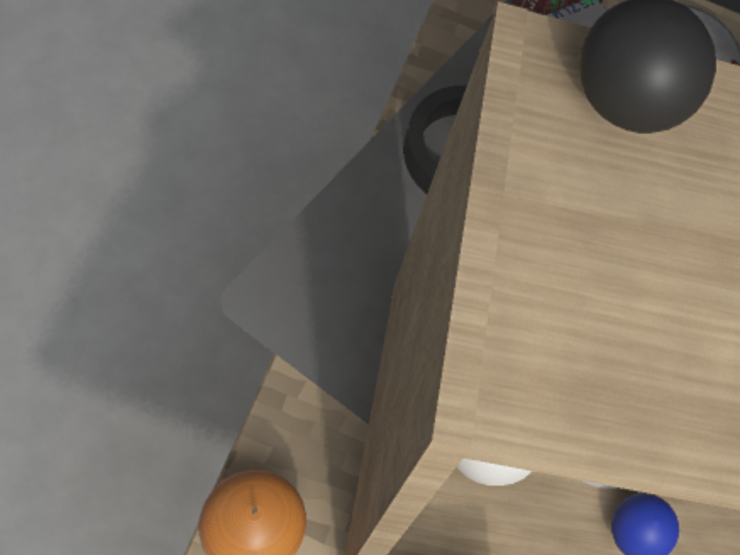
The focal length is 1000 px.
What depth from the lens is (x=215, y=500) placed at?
592mm

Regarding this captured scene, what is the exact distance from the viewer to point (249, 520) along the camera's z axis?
58.1cm

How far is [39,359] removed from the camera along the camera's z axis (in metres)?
1.316

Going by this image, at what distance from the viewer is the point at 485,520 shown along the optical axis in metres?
0.640

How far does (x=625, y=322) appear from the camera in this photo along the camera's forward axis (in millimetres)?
386

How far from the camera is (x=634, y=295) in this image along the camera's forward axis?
1.284 feet

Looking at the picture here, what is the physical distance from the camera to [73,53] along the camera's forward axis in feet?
4.975

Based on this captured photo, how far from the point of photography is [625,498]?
0.657 metres

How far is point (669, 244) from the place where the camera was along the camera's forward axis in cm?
40.4
